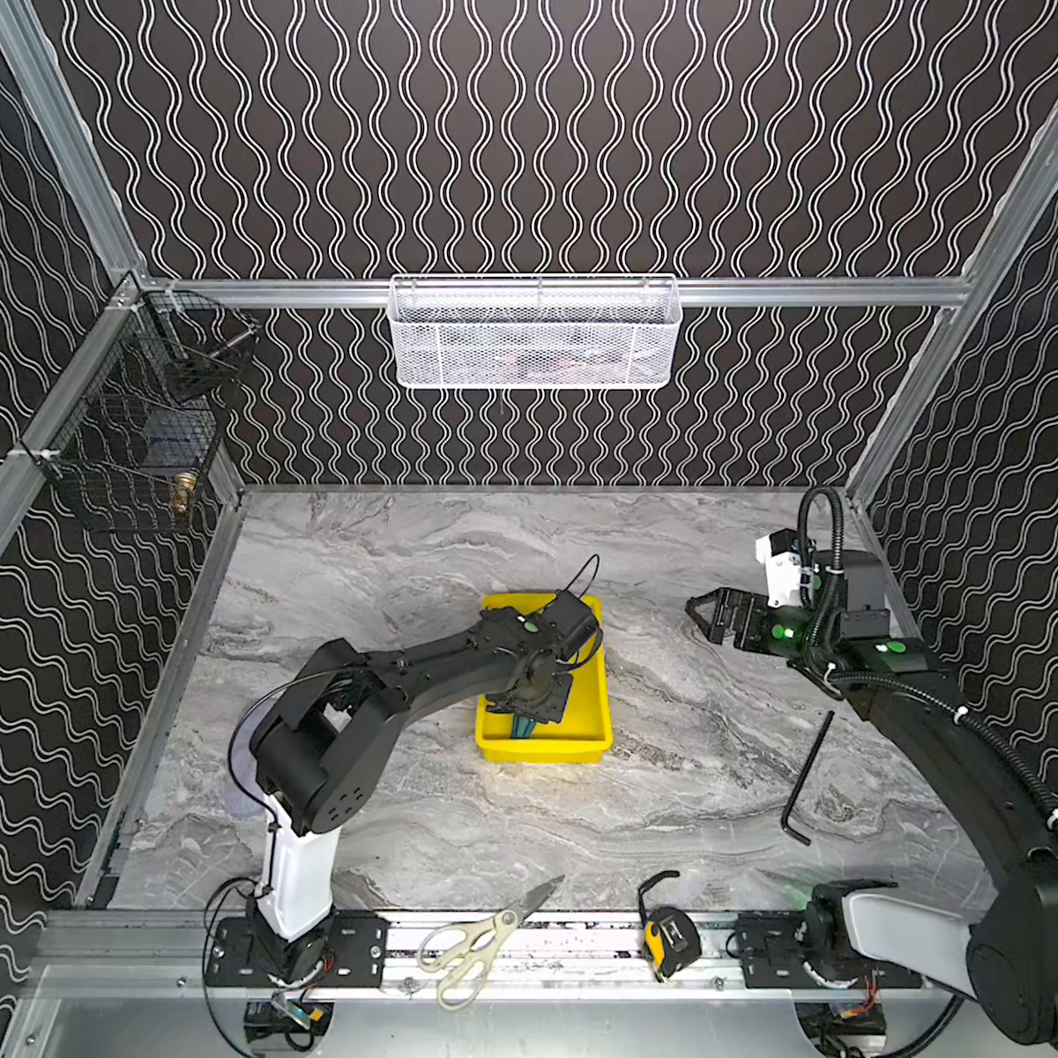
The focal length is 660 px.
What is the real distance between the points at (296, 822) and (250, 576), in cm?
68.6
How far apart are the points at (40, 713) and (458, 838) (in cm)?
51.9
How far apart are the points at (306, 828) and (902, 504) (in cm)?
109.3
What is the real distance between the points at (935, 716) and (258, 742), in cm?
54.4
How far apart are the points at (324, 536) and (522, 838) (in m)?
0.617
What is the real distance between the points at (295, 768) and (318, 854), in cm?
12.9
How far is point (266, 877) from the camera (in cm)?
60.9
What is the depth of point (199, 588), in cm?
115.1
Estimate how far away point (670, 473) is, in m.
1.256
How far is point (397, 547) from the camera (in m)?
1.151
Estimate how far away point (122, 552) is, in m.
0.929
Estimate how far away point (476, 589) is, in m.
1.092
